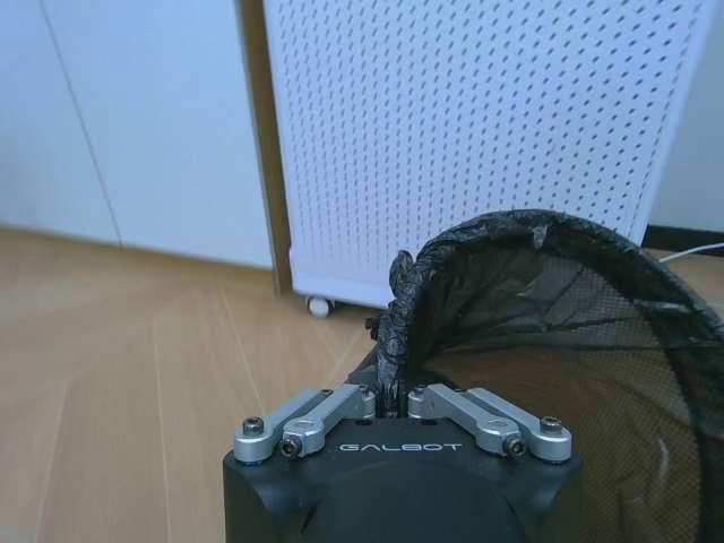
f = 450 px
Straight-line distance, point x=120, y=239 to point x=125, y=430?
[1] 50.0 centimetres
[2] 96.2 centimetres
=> [1]
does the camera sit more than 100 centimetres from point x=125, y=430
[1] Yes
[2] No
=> [2]
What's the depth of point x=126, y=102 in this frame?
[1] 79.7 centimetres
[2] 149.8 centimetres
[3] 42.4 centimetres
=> [1]
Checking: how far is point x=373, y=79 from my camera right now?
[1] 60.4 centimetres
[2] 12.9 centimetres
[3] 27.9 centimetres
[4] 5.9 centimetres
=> [1]
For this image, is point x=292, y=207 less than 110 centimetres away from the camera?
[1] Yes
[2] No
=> [1]
